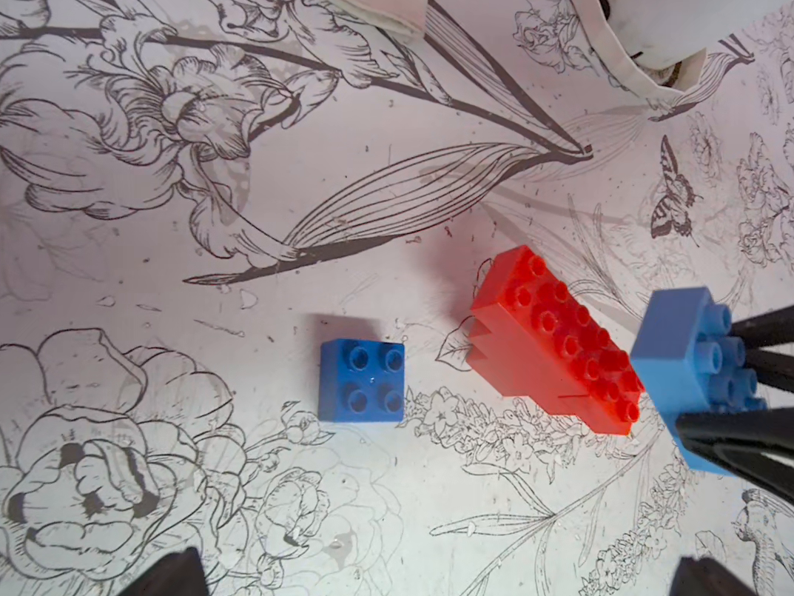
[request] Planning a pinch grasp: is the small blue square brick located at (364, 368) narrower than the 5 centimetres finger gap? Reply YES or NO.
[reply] YES.
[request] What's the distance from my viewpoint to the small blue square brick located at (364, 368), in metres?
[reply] About 0.20 metres.
